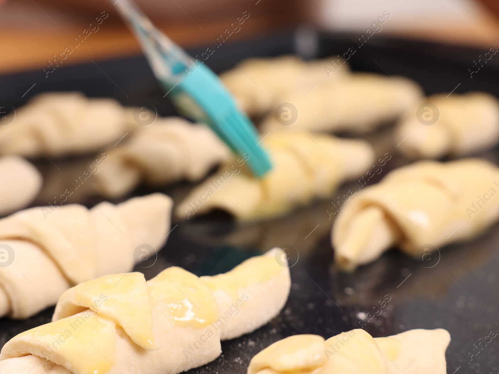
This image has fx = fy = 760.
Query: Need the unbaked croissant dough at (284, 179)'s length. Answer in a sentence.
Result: The estimated length of the unbaked croissant dough at (284, 179) is 10.0 cm.
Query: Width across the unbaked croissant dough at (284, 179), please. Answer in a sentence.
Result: The true width of the unbaked croissant dough at (284, 179) is 3.7 cm.
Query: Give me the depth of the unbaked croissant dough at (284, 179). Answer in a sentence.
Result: The camera's distance to the unbaked croissant dough at (284, 179) comes out to 36.3 cm.
